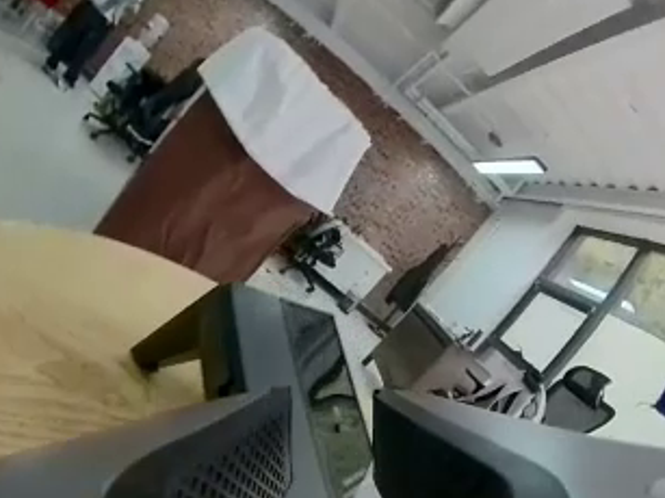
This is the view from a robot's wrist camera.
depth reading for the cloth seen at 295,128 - 70.5 cm
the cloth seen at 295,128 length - 42.7 cm
